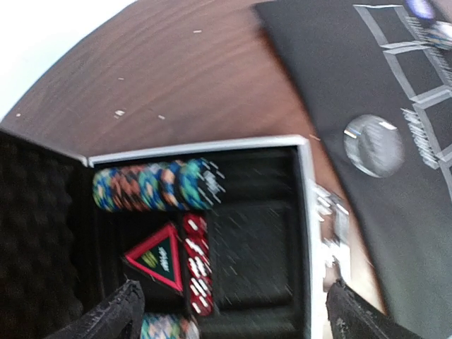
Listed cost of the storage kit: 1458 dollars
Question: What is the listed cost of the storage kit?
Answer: The storage kit is listed at 1458 dollars.

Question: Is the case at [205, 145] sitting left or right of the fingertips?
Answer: left

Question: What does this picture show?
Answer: A view from above of an open, light-rimmed black case with a multicoloured bundle, a red-edged triangle and a shiny red strip inside, next to a black mat with pale markings and a clear round object on a wooden surface.

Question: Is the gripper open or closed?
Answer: It is open.

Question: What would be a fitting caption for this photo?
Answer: An open black case holding a few colourful items sits on a wooden table beside a dark mat.

